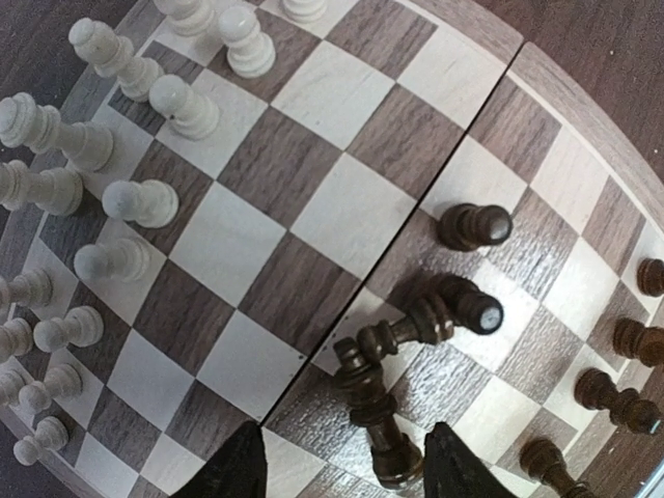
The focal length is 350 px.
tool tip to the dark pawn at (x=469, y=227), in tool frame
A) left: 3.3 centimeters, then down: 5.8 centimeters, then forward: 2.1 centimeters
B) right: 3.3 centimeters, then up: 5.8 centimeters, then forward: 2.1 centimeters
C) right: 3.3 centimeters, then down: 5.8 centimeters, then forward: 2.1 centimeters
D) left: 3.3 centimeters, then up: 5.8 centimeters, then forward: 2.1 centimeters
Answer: B
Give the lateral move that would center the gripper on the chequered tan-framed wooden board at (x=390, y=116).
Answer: right: 1.4 centimeters
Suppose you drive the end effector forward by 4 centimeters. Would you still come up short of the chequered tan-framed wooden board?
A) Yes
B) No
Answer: A
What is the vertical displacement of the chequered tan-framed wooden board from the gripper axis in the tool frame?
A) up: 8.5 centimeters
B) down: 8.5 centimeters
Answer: A
